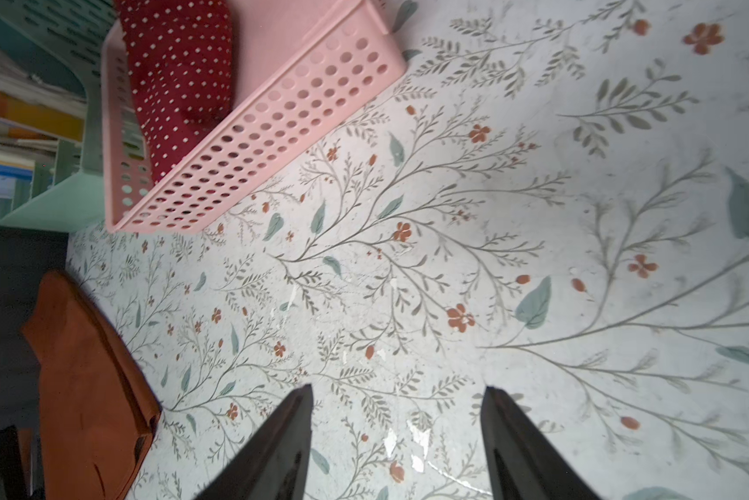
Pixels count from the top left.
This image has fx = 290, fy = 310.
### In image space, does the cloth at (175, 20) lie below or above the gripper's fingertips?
Above

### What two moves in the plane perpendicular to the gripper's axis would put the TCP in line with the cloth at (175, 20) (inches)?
Left 10.2 in, up 5.7 in

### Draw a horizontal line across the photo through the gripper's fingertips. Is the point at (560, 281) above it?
Yes

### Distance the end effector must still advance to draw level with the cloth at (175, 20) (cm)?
33.5 cm

